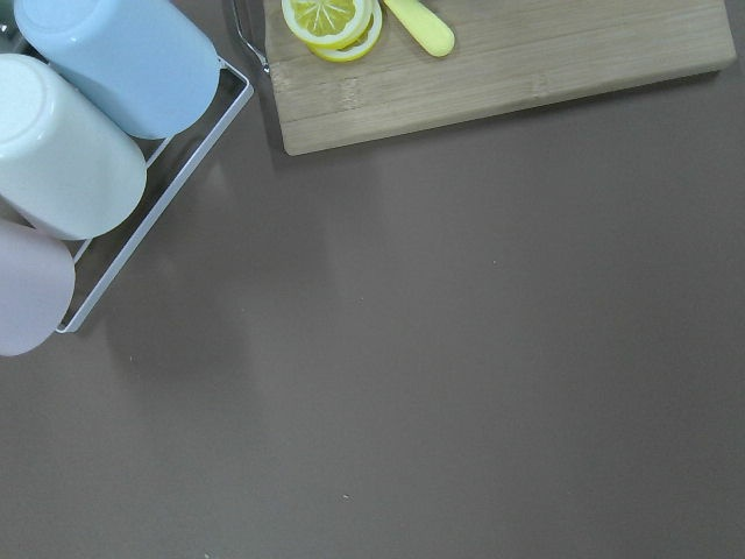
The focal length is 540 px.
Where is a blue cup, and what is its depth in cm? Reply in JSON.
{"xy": [135, 55], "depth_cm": 26.8}
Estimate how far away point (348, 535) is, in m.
0.39
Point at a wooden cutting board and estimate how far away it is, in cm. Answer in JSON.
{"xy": [526, 52], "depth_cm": 38.7}
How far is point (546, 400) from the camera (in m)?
0.39
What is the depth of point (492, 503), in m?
0.39
